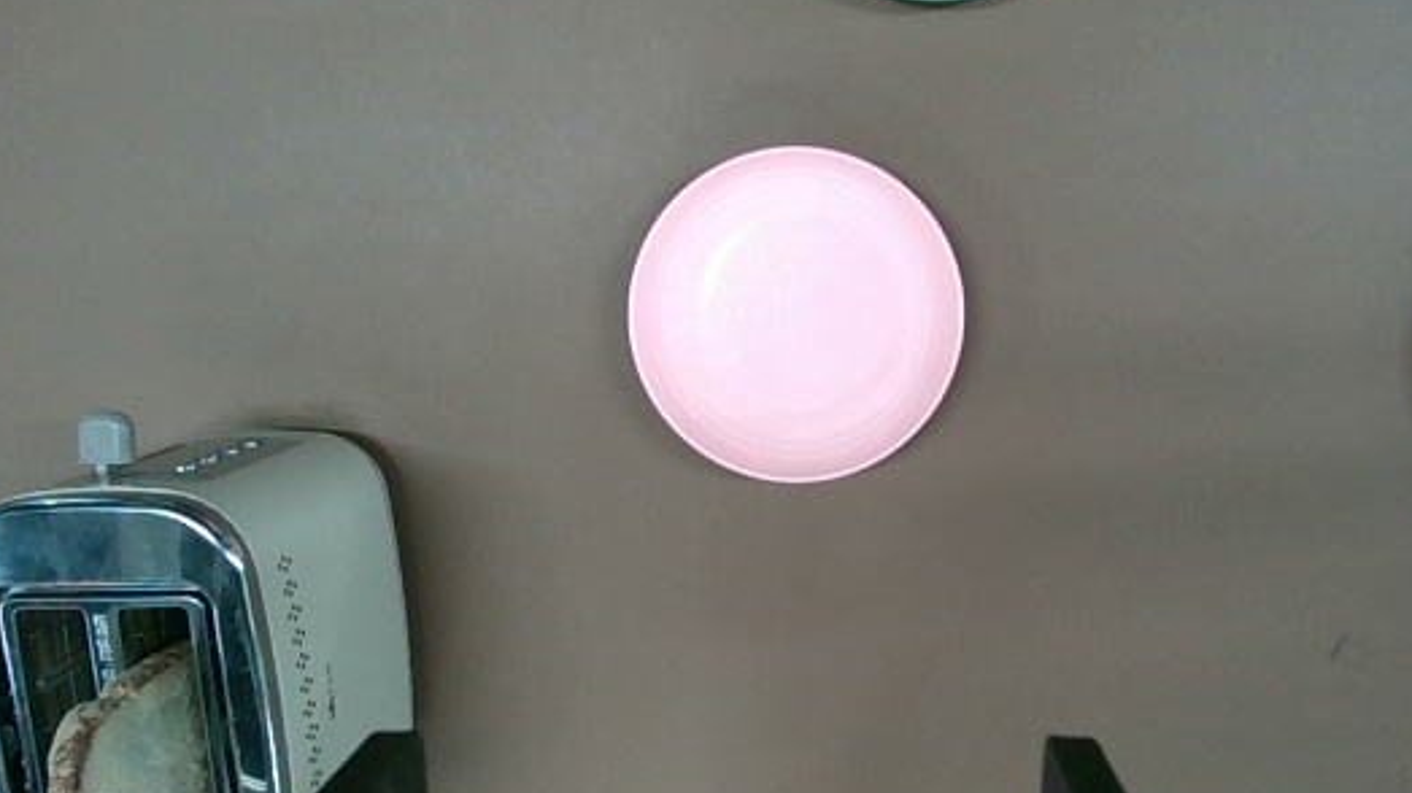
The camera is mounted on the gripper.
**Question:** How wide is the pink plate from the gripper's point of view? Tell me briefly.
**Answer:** Around 20.2 cm, I'd say.

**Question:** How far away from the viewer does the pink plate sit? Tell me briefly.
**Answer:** Roughly 64.3 cm.

